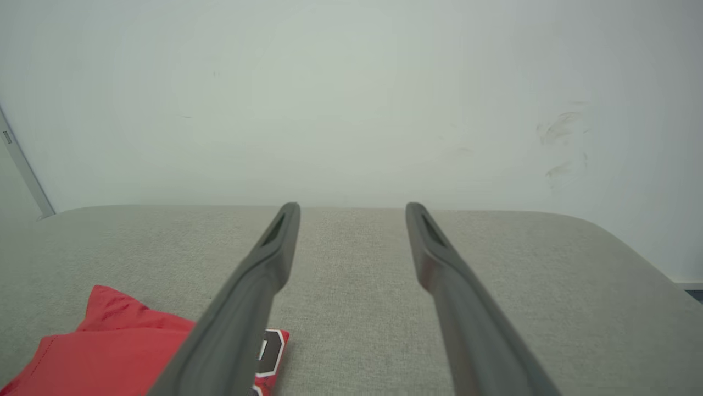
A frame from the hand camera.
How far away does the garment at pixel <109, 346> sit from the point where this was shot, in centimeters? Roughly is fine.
Close to 22 cm.
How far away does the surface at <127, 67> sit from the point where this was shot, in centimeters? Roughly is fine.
Close to 61 cm.
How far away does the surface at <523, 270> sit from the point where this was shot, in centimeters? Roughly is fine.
Close to 31 cm.
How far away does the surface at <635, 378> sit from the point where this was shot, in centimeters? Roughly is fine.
Close to 20 cm.
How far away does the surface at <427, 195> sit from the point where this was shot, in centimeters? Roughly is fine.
Close to 63 cm.
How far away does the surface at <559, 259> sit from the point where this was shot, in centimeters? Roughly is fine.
Close to 33 cm.
